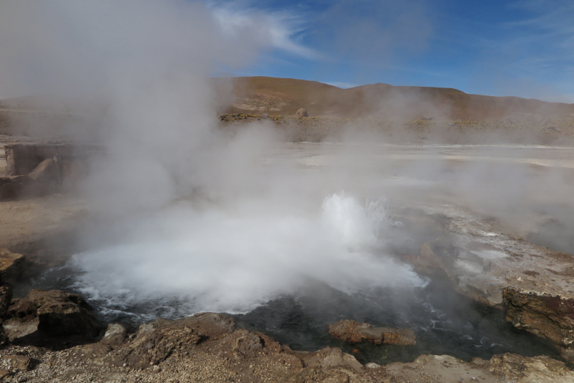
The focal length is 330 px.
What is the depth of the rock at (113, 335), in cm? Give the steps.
Edge pixels: (100, 340), (125, 340)
Actual size ~ 25.7 cm
Size in pixels = 125 - 100 = 25 px
Depth = focal length * actual size / size in pixels = 330 * 25.7 / 25 = 339.2 cm
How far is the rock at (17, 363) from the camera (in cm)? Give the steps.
Edge pixels: (2, 358), (31, 361)
Actual size ~ 22.3 cm
Size in pixels = sqrt((31 - 2)**2 + (361 - 358)**2) = 29 px
Depth = focal length * actual size / size in pixels = 330 * 22.3 / 29 = 253.8 cm
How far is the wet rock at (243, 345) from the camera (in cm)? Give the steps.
Edge pixels: (227, 341), (263, 341)
Actual size ~ 34.5 cm
Size in pixels = 263 - 227 = 36 px
Depth = focal length * actual size / size in pixels = 330 * 34.5 / 36 = 316.2 cm
